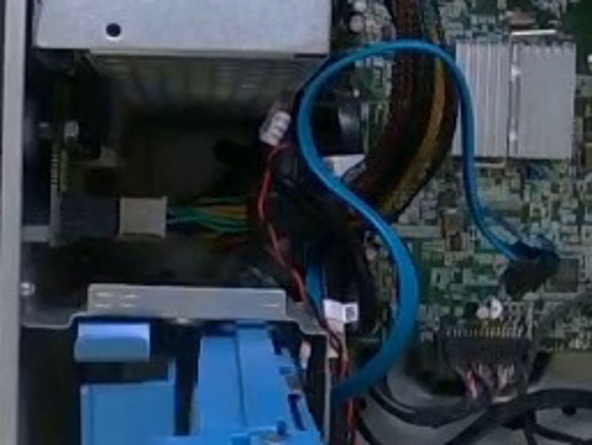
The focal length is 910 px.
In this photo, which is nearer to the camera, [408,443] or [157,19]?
[157,19]

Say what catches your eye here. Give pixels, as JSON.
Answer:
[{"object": "blue wire", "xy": [365, 217]}]

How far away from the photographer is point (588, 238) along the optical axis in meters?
0.351

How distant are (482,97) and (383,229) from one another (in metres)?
0.113

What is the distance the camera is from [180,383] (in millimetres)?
209

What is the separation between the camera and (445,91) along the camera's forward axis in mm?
272

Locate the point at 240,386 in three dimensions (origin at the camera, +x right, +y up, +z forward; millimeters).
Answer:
(-11, -32, 177)

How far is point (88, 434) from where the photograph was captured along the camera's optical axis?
19.9 cm

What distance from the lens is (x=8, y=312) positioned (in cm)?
18.7

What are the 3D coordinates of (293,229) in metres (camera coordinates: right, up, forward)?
(-0.001, -0.002, 0.277)

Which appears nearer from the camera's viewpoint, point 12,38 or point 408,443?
point 12,38

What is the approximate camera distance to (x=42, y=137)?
0.690 feet

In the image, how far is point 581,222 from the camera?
351 millimetres

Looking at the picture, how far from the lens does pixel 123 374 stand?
0.660 feet

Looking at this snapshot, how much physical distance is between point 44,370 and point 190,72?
0.078 m

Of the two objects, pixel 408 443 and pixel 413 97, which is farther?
pixel 408 443

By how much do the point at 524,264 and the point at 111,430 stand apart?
194 millimetres

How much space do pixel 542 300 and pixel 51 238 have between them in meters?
0.205
